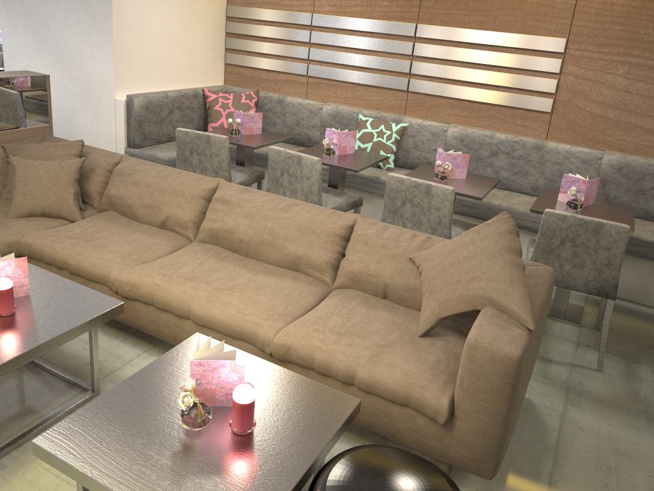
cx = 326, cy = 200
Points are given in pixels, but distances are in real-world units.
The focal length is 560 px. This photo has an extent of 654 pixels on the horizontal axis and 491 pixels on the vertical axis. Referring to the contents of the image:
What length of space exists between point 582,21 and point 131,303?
10.8ft

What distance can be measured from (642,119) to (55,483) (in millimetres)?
3800

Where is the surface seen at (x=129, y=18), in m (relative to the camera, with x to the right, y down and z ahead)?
(-1.43, -1.32, 4.09)

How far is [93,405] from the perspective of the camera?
163 cm

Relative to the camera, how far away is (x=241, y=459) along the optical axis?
1.49 metres

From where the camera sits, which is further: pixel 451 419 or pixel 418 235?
pixel 418 235

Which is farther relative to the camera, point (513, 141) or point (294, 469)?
point (513, 141)

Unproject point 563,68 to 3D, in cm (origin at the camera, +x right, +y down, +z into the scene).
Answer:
(162, -91, 386)

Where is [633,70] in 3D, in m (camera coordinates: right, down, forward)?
(1.99, -0.85, 3.67)

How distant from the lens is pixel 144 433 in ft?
5.05

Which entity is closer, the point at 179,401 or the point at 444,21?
the point at 179,401

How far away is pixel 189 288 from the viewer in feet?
7.81

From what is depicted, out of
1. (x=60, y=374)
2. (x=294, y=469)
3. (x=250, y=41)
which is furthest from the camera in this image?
(x=250, y=41)

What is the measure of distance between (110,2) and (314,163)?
1991mm

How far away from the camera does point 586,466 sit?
84.9 inches

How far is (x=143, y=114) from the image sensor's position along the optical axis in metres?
4.18

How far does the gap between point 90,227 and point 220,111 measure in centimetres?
199

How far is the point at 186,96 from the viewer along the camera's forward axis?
15.0 ft

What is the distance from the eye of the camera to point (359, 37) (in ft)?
14.7

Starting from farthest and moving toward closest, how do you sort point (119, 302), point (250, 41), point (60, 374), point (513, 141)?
point (250, 41) → point (513, 141) → point (60, 374) → point (119, 302)

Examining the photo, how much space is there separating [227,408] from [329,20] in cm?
357

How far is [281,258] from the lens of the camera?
8.58 feet

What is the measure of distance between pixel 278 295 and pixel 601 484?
1409mm
